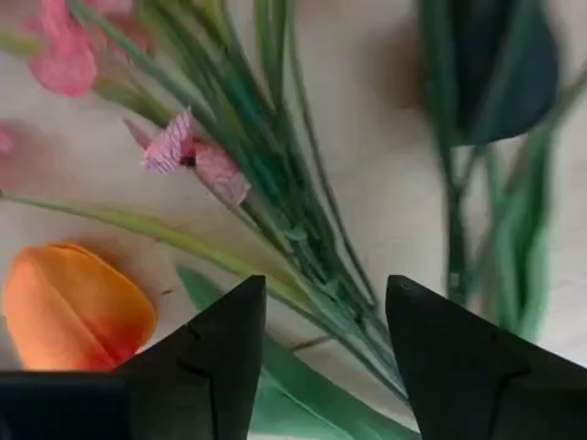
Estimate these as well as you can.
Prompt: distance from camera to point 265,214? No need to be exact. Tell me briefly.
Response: The camera is separated from point 265,214 by 0.13 metres.

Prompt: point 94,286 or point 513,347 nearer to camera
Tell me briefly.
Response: Of point 513,347 and point 94,286, the one nearer the lens is point 513,347.

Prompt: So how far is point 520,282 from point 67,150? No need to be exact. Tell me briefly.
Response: The segment joining point 520,282 and point 67,150 has a length of 0.16 metres.

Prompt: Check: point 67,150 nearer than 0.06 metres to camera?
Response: No

